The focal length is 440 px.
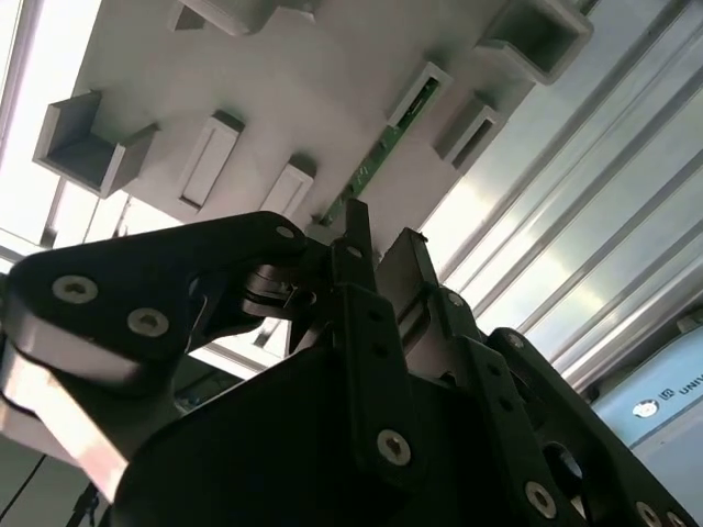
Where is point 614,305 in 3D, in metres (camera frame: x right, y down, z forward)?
(0.191, 0.033, 0.311)

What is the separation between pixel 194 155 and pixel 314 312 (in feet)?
0.54

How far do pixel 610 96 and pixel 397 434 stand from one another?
250 mm

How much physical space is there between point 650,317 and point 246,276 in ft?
1.07

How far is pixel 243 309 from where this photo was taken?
4.29 inches

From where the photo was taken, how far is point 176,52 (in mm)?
223

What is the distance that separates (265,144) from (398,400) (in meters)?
0.20

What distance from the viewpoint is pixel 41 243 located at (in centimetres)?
28.9

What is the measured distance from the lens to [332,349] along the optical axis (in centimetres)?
8.9

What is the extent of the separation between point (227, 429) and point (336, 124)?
0.20 meters

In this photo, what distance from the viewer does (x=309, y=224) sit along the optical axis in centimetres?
27.0

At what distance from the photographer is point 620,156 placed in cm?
25.7

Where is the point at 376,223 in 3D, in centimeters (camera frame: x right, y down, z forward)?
(1.6, -2.3, 27.2)

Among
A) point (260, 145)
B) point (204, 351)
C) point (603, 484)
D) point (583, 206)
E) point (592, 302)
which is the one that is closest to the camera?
point (603, 484)

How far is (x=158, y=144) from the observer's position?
247 millimetres

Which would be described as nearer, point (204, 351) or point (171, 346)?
point (171, 346)

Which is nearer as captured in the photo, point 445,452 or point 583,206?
point 445,452

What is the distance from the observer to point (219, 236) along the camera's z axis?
102mm

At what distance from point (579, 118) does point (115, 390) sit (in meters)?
0.27

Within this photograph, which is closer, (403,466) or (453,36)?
(403,466)

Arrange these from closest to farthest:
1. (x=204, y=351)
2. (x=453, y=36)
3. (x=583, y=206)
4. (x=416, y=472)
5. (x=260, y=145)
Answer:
(x=416, y=472)
(x=453, y=36)
(x=260, y=145)
(x=583, y=206)
(x=204, y=351)

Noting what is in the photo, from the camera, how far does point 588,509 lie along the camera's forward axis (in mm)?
86

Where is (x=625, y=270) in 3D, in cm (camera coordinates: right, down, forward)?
(19.0, 0.7, 29.6)
